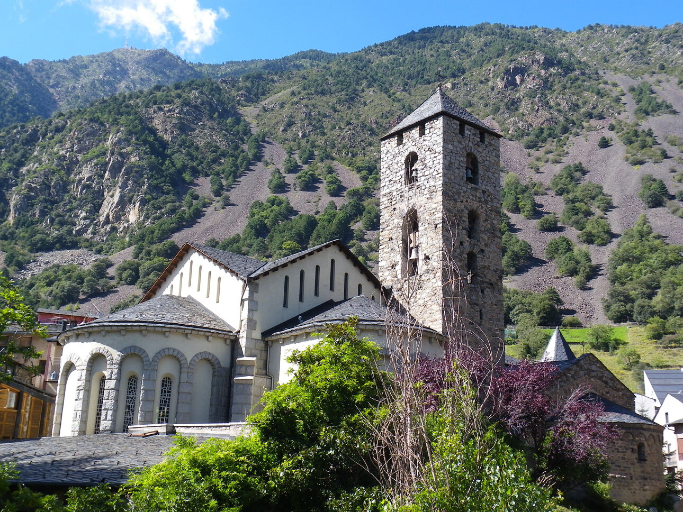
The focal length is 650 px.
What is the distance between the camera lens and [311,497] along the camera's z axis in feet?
51.9

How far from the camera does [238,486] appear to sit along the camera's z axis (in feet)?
48.1

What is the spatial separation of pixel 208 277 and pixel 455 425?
19877 mm

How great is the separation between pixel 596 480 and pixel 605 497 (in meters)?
2.92

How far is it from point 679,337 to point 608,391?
174 feet

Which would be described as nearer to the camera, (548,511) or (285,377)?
(548,511)

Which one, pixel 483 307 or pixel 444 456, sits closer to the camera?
pixel 444 456

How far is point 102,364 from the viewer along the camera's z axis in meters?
24.9

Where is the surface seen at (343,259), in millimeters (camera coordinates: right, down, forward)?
(83, 155, 29406)

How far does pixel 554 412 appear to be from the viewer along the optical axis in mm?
23562

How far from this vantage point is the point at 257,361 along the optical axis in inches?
1015

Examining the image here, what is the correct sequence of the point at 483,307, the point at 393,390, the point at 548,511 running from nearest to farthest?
1. the point at 548,511
2. the point at 393,390
3. the point at 483,307

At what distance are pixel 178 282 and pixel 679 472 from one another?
90.4ft

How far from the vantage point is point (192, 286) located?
29.8 metres

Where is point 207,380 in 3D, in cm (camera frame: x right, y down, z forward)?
(-527, 488, 2572)

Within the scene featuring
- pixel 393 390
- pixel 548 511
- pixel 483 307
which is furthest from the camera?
pixel 483 307

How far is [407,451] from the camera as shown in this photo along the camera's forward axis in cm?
1017

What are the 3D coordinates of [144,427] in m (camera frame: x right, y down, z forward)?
(-7.00, 6.09, 23.28)

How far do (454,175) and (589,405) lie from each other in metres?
11.3

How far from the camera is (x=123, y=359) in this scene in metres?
24.6

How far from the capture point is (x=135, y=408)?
79.6 feet

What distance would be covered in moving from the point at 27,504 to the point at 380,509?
20.4 ft

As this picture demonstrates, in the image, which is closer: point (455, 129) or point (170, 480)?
point (170, 480)
